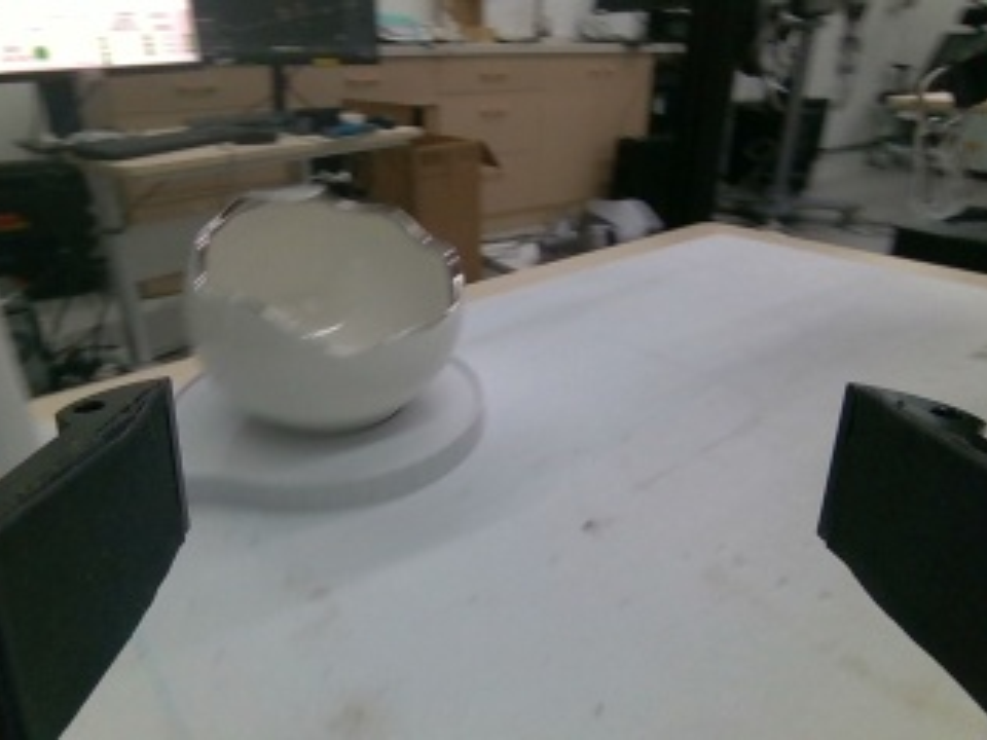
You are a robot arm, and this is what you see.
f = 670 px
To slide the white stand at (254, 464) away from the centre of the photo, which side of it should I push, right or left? right
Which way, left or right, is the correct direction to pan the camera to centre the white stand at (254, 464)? left
